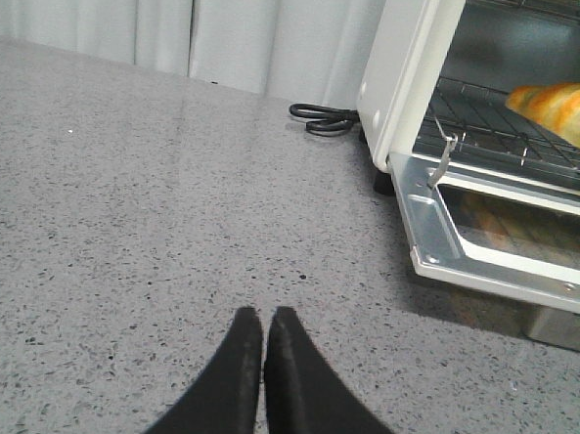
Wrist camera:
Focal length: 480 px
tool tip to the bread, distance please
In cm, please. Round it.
37cm.
